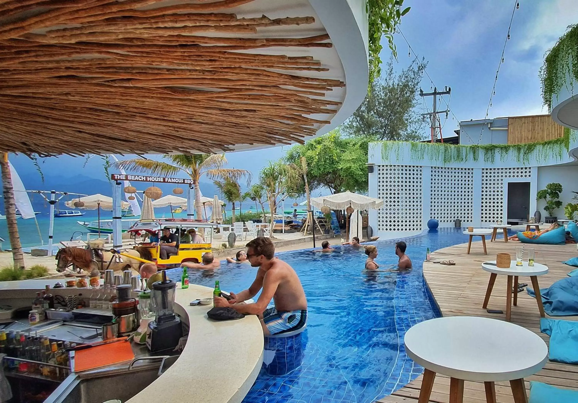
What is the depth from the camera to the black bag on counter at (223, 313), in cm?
250.0
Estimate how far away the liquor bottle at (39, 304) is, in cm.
307.8
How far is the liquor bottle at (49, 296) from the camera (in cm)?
322.1
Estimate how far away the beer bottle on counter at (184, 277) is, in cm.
363.7
